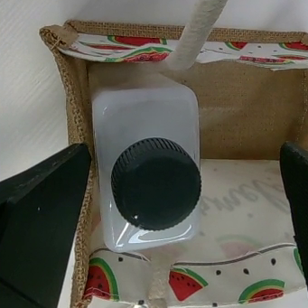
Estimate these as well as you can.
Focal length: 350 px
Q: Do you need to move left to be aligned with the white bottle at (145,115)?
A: yes
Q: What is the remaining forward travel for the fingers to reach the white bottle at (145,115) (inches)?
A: 0.4
